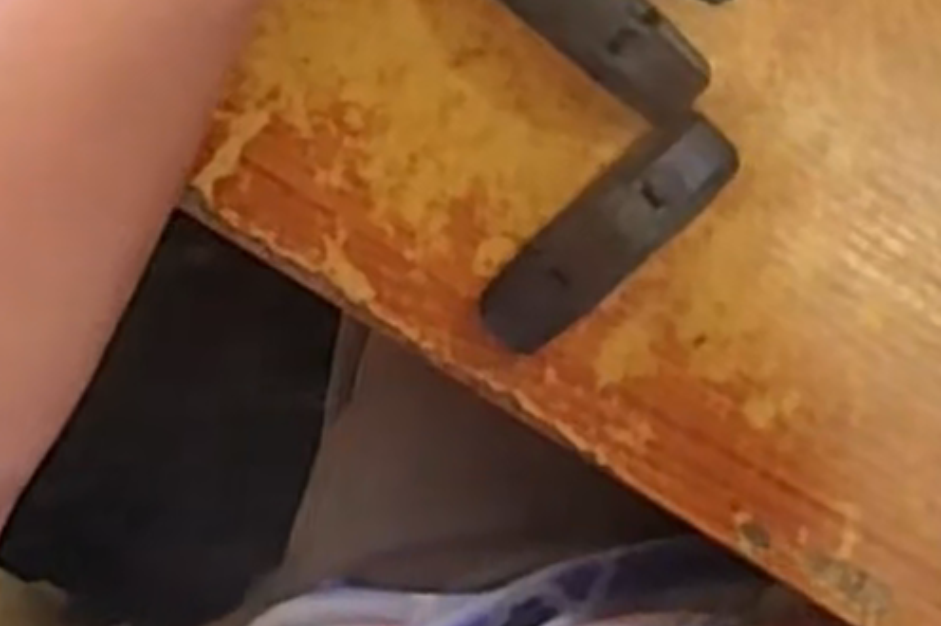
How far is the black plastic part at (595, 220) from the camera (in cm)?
37.2
